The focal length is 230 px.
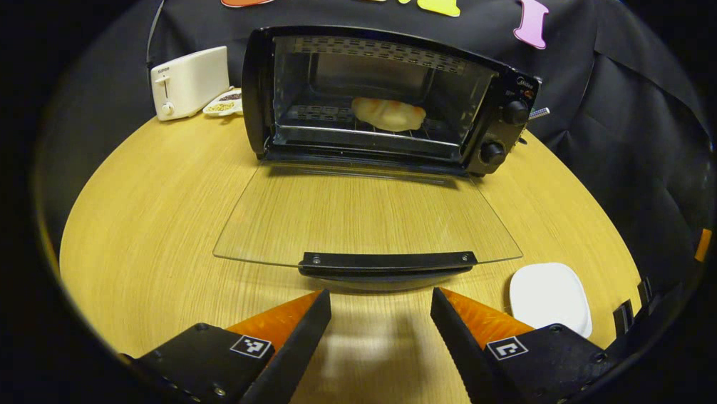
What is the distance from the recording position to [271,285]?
16.2cm

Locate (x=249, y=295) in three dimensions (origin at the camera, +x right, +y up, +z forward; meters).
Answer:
(-0.089, -0.082, 0.152)

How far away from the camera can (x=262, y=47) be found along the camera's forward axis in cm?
15.6

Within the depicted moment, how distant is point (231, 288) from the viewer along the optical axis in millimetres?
153

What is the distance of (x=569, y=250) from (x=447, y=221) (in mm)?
197

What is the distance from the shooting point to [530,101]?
0.589ft

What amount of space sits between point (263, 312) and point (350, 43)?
0.833 feet

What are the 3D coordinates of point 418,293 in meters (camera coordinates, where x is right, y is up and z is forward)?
(0.047, -0.085, 0.167)

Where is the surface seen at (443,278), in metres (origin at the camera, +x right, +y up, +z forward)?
(0.066, -0.070, 0.162)

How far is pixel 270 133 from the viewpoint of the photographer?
0.241m

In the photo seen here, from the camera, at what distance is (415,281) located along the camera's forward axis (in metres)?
0.159

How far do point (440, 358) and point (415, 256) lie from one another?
96 millimetres

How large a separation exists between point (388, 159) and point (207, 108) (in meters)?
0.392

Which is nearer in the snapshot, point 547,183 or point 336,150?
point 336,150

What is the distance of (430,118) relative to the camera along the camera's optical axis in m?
0.313

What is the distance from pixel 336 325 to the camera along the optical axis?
14.4cm

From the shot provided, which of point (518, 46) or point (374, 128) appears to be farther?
point (518, 46)

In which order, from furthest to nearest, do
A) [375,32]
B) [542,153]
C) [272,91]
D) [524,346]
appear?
[542,153] → [272,91] → [375,32] → [524,346]

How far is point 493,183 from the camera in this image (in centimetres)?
29.2

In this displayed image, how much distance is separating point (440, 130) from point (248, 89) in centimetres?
25.1

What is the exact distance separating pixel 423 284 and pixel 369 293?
44 mm

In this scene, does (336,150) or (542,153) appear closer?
(336,150)

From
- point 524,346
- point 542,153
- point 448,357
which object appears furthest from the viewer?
point 542,153
